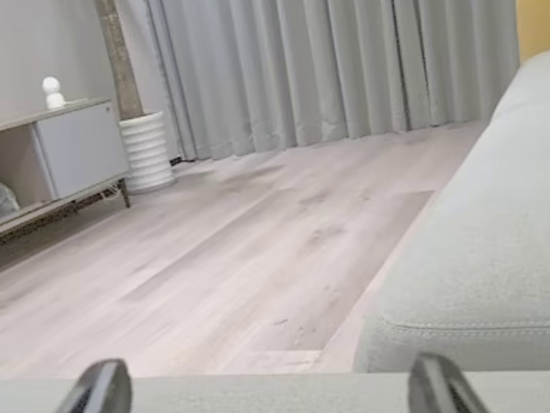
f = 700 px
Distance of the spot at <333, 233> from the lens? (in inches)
84.4

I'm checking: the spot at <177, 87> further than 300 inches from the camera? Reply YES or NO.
NO

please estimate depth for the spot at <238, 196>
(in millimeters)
2965

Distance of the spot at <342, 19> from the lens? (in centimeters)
374.2

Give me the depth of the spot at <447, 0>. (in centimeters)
353.5

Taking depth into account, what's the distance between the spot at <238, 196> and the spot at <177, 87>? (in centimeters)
142.8

